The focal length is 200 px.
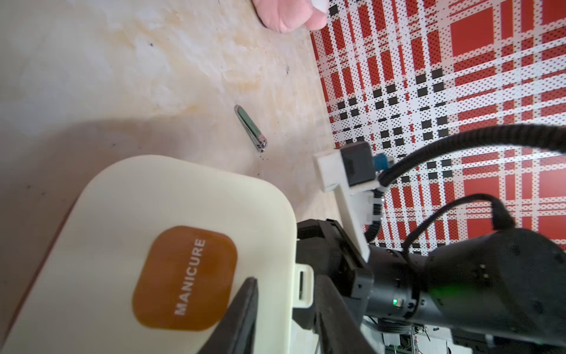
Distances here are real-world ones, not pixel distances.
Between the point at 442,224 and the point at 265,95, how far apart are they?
629mm

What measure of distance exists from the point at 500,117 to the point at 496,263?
21.25 inches

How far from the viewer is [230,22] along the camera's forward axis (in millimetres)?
233

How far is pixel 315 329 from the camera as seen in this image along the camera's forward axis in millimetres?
158

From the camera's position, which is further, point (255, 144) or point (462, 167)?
point (462, 167)

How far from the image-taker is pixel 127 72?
0.131m

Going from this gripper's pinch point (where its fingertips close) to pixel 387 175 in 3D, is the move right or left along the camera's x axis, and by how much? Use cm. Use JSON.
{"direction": "right", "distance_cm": 8.3}

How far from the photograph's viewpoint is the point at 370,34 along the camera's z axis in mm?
512

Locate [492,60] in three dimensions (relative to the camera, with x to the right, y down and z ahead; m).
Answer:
(0.456, -0.235, 0.435)

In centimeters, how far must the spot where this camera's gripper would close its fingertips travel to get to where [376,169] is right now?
12.0

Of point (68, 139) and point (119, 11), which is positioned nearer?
point (68, 139)

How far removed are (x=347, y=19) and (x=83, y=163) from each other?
62.2 centimetres

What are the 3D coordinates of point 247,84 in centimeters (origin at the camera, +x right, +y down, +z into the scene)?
(-4.7, -10.4, 24.5)

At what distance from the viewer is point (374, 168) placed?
163mm

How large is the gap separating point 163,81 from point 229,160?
3.23 inches

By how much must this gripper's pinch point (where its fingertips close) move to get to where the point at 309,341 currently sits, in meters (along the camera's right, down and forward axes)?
(0.036, 0.175, 0.192)

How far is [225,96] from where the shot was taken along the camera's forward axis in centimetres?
20.9

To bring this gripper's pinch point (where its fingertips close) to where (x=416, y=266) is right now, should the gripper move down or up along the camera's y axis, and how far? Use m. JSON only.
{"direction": "down", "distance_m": 0.023}

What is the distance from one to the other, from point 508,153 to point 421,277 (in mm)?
538

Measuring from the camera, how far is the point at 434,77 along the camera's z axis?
48.7 centimetres

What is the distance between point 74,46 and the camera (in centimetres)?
11.0

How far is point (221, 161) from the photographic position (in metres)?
0.192

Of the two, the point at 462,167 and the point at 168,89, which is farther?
the point at 462,167

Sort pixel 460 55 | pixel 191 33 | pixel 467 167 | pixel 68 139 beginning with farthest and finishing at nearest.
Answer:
pixel 467 167, pixel 460 55, pixel 191 33, pixel 68 139

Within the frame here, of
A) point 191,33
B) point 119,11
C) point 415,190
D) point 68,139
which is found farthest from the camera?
point 415,190

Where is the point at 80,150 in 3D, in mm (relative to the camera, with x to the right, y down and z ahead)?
(-110, -12, 106)

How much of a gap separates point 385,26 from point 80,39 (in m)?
0.596
